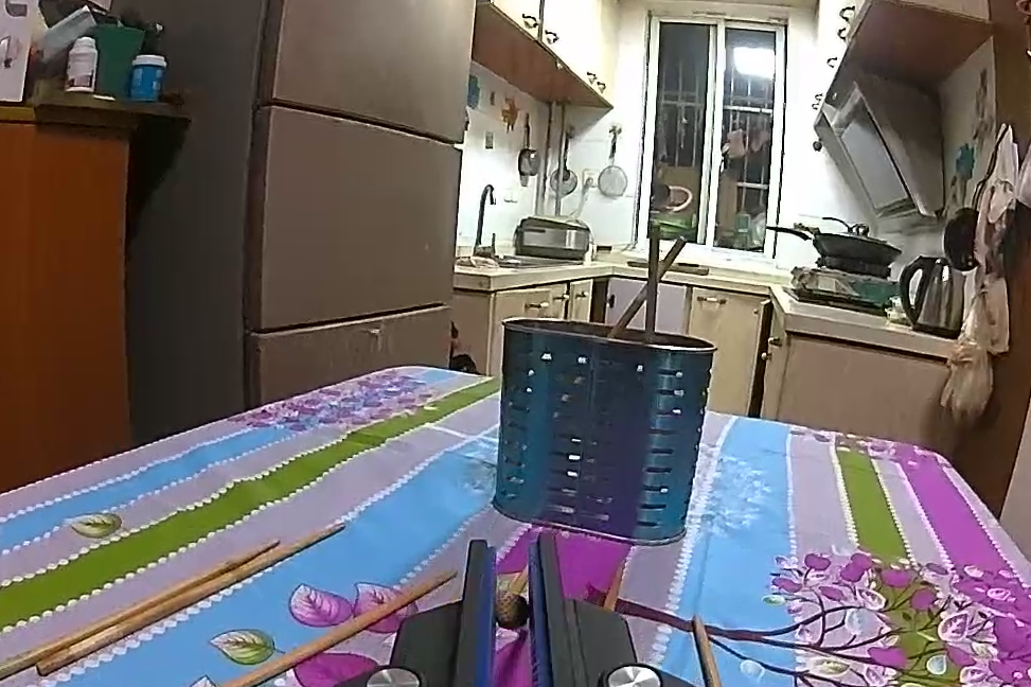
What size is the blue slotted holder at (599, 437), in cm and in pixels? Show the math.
Actual size ~ 14.2 cm
Edges: (500, 418), (698, 443)
Apparent size = sqrt((698 - 500)**2 + (443 - 418)**2) = 200 px
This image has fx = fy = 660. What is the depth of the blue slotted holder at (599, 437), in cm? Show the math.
Depth = focal length * actual size / apparent size = 660 * 14.2 / 200 = 46.9 cm
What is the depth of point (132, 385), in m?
1.119
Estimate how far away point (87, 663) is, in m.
0.250
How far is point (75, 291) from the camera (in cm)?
85.1
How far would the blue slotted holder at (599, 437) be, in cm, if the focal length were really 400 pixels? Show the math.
Depth = focal length * actual size / apparent size = 400 * 14.2 / 200 = 28.4 cm
